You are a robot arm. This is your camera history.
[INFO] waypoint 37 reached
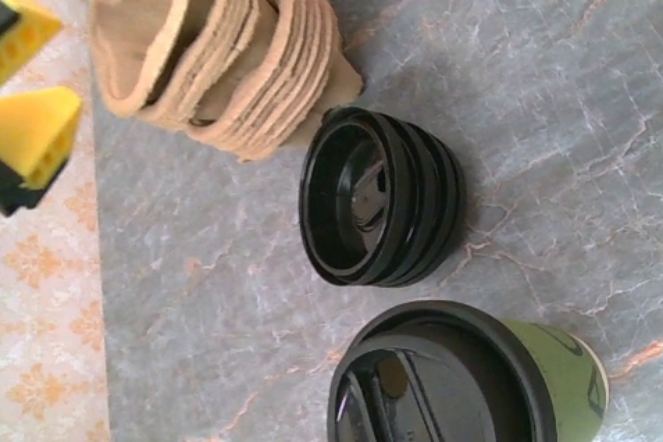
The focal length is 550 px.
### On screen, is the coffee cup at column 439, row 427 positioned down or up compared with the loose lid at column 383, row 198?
Down.

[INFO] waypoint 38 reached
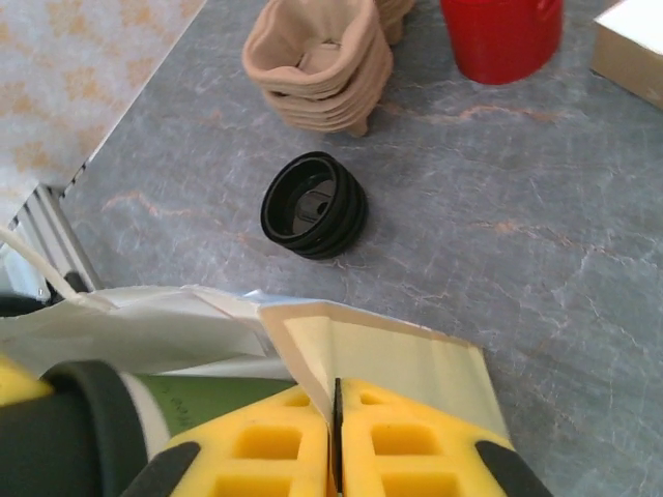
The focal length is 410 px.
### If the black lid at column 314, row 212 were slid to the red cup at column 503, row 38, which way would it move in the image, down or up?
Up.

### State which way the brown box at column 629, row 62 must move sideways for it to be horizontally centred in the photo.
Left.

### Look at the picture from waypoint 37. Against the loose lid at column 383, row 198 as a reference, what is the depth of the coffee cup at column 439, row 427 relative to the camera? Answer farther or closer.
Closer.

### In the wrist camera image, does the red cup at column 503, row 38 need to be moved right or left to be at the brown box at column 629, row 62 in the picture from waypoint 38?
Right.

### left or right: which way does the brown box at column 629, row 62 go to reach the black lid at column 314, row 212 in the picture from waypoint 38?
Left.

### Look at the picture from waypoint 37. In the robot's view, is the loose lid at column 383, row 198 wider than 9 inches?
No.

